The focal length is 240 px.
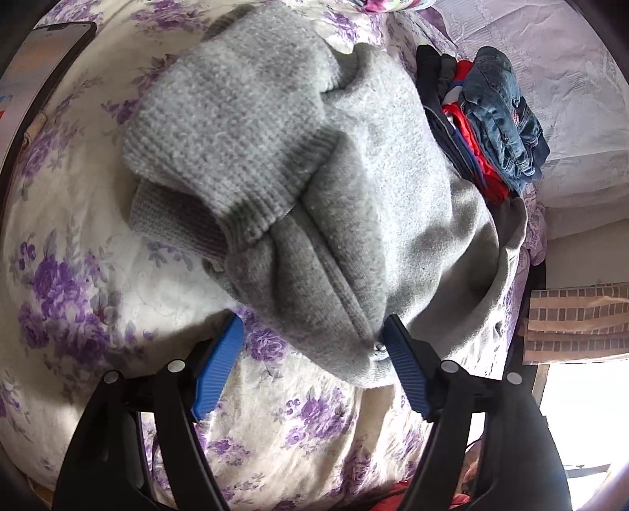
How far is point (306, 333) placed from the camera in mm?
85

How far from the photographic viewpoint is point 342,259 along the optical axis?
0.08 m

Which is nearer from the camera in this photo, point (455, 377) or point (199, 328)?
point (455, 377)

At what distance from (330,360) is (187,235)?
0.07 meters

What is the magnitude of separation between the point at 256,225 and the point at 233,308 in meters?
0.05

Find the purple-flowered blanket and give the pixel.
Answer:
(71, 244)

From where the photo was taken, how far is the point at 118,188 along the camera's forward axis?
2.52 inches

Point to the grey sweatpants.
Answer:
(315, 165)

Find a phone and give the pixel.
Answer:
(43,67)

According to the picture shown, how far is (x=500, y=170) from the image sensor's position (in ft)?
0.93

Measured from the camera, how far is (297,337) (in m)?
0.09

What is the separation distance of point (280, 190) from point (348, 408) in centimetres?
15.2

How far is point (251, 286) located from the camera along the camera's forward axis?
7.9 cm

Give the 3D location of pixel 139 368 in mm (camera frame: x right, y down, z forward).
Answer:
(-67, 43, 69)

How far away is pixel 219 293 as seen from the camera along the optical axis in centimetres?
9.7

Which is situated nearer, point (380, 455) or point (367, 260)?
point (367, 260)

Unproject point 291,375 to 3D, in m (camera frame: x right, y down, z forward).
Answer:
(-0.012, 0.065, 0.123)

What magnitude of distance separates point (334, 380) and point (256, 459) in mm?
73

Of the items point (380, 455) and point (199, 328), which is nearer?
point (199, 328)

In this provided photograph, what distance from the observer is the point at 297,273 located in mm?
78
